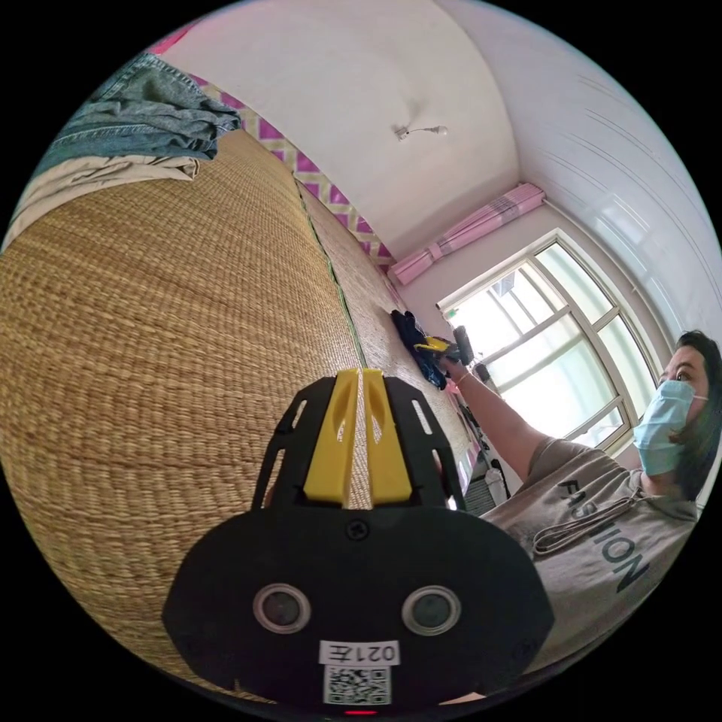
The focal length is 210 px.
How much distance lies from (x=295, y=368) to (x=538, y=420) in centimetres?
282.2

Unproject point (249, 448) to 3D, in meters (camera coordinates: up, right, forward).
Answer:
(-0.075, -0.105, 0.168)

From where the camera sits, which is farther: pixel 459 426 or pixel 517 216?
pixel 517 216

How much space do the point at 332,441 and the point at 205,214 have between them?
1.404 ft

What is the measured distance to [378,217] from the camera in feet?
7.913

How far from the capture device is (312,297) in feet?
1.439

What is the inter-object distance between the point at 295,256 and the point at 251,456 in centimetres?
47.0

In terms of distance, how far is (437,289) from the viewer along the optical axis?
107.94 inches

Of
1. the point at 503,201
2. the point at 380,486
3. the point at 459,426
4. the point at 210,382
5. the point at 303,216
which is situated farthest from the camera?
the point at 503,201

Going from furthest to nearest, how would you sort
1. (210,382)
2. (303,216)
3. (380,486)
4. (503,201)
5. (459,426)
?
(503,201) → (459,426) → (303,216) → (210,382) → (380,486)

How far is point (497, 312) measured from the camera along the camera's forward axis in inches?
99.67

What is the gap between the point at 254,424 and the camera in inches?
7.32

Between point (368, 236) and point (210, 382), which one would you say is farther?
point (368, 236)

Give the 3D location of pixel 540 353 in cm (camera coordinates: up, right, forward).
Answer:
(16.0, 218.2, 209.3)

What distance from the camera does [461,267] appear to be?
2.609 m

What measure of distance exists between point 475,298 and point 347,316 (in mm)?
2805

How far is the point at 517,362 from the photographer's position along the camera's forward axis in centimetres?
223.8

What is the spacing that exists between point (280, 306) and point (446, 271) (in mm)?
2995

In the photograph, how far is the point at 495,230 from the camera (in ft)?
7.831

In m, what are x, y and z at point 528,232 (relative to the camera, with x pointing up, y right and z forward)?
(1.905, 2.344, 2.115)

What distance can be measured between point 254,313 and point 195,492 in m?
0.226

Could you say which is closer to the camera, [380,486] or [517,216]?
[380,486]

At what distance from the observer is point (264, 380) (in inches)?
8.83
